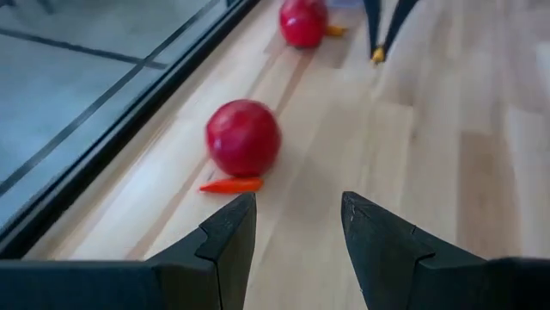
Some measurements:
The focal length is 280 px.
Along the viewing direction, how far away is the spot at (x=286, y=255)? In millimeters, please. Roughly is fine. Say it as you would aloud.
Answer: Two hundred fourteen millimetres.
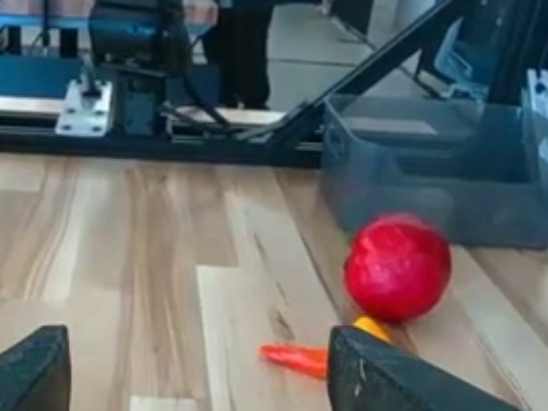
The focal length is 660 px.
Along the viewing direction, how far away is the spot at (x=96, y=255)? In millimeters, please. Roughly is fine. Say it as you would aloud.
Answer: Four hundred seventy-two millimetres.
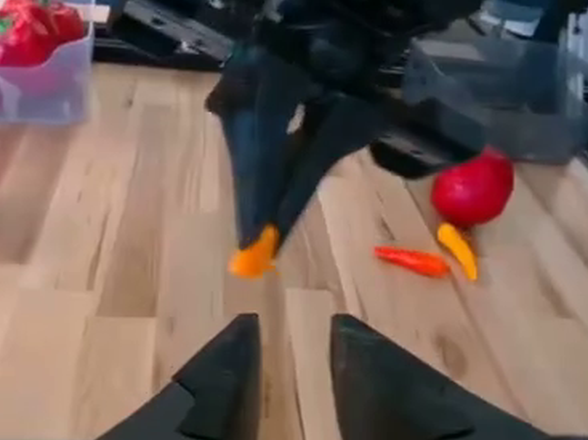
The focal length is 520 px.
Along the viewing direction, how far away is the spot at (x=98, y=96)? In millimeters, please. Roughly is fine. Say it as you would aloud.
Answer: Five hundred thirty-seven millimetres.
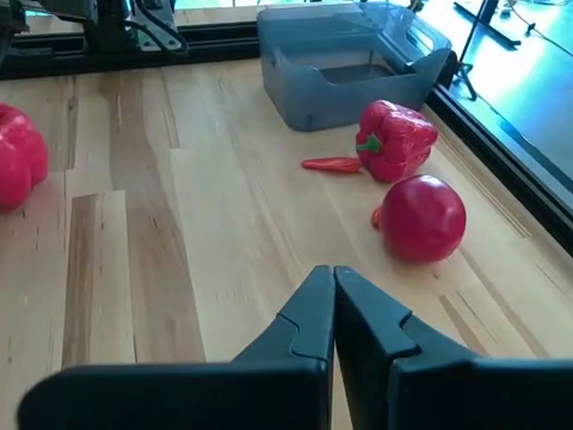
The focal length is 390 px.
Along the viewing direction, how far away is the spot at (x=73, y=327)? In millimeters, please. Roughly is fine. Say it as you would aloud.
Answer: Two hundred sixty-eight millimetres.
